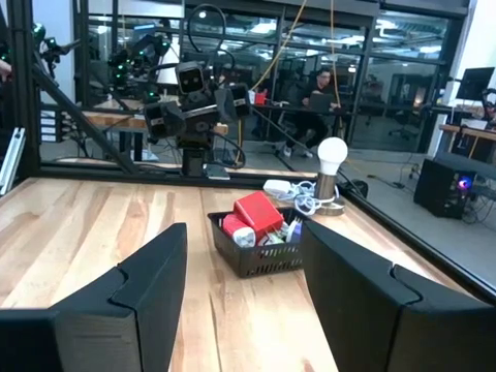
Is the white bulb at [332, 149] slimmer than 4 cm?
no
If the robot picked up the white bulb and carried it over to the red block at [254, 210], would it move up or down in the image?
down
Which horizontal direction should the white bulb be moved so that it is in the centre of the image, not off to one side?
left
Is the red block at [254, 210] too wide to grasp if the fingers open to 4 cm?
yes
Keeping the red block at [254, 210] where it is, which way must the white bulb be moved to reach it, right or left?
left
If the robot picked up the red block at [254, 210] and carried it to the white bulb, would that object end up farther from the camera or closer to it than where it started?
farther
